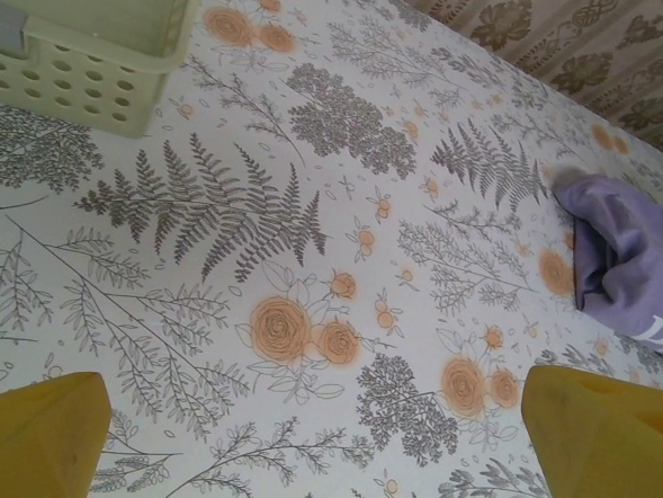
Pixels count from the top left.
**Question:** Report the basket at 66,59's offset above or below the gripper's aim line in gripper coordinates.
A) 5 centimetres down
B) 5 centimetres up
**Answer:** B

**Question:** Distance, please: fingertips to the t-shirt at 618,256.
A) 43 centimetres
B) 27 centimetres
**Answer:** A

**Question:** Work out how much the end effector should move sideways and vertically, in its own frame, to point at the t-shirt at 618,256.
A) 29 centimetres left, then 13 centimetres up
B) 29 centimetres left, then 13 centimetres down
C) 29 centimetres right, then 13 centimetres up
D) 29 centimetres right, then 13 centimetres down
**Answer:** D

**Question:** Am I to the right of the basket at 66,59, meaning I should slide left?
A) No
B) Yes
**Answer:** B

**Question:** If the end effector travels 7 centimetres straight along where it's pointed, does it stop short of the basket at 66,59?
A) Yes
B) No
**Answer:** A

